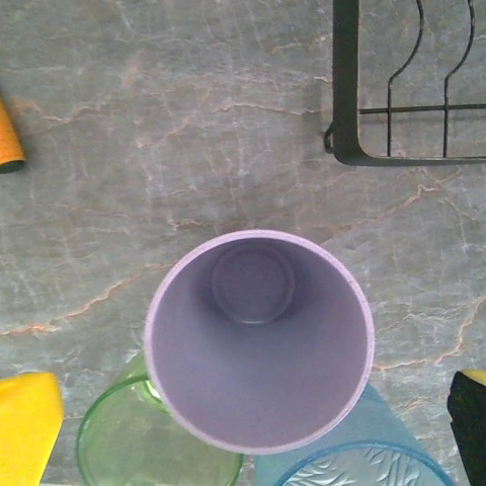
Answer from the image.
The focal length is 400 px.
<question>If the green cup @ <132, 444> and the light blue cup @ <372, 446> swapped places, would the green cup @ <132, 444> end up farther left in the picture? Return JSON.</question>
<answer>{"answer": "no"}</answer>
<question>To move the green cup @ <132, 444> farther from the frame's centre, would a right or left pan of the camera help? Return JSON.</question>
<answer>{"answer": "right"}</answer>
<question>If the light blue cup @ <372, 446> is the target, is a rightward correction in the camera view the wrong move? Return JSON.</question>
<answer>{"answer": "no"}</answer>
